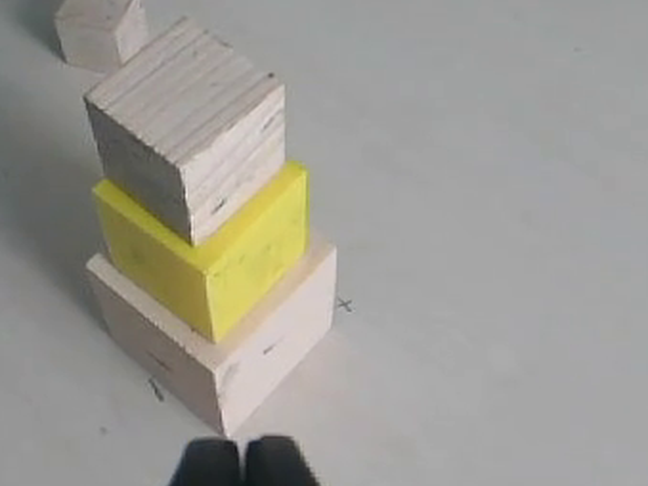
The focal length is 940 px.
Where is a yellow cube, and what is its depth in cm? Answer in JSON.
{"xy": [215, 282], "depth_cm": 35.8}
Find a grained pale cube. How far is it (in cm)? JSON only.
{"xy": [188, 121], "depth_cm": 31.7}
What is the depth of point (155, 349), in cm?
43.7
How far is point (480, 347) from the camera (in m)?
0.476
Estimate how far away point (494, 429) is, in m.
0.453
